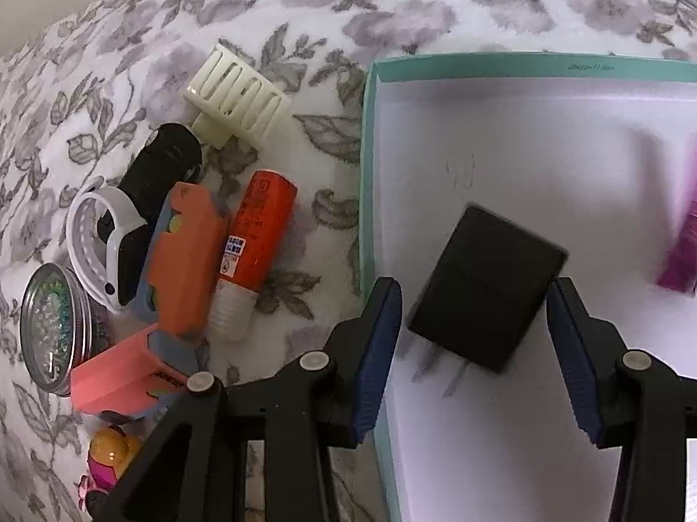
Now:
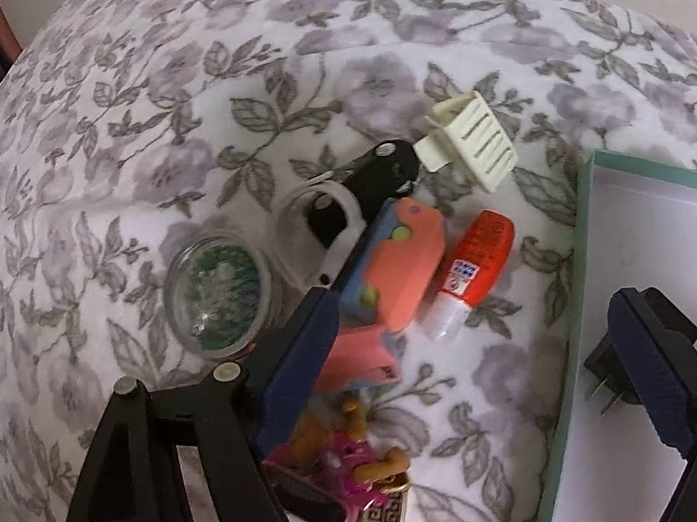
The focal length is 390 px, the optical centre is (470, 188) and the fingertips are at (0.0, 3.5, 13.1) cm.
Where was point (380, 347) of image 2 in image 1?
[149, 350]
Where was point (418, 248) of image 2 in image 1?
[189, 233]
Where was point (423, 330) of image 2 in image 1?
[211, 326]
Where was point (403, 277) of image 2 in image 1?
[177, 269]
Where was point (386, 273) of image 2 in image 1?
[164, 269]
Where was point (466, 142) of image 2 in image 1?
[211, 101]
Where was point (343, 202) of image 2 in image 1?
[107, 204]
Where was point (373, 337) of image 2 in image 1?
[139, 341]
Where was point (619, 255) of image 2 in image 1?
[448, 180]
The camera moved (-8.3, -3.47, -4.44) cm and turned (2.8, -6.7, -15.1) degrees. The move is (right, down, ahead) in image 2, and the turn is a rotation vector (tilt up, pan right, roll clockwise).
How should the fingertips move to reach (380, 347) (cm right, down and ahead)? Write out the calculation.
Same point in image 1: (149, 350)
Lens distortion: too large to triangulate
Estimated depth ≈ 15.3 cm
Right of the camera ≈ -3.8 cm
Down from the camera ≈ 6.8 cm
Offset = (right, down, depth) - fingertips = (-3.8, 6.8, 15.3) - (0.0, 3.5, 13.1) = (-3.8, 3.3, 2.2) cm
Between the fingers? no
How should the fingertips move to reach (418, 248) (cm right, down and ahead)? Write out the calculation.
Same point in image 1: (189, 233)
Lens distortion: too large to triangulate
Estimated depth ≈ 19.6 cm
Right of the camera = (x - centre x) * depth / focal length = (418 - 470) * 19.6 / 390 = -2.6 cm
Down from the camera = (y - centre y) * depth / focal length = (248 - 188) * 19.6 / 390 = 3.0 cm
Offset = (right, down, depth) - fingertips = (-2.6, 3.0, 19.6) - (0.0, 3.5, 13.1) = (-2.6, -0.5, 6.5) cm
Between the fingers? no
